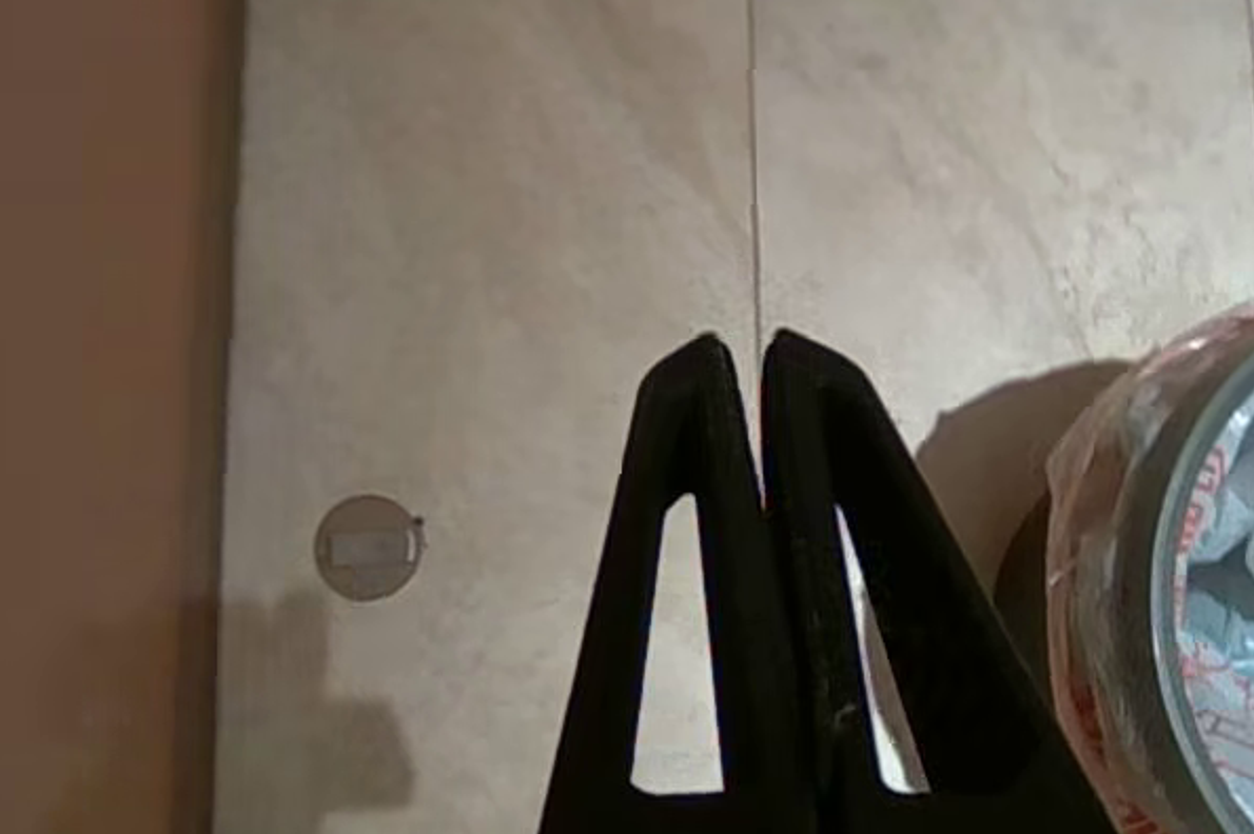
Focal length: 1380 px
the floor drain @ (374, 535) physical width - 6.1 centimeters
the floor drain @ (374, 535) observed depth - 78.2 centimeters
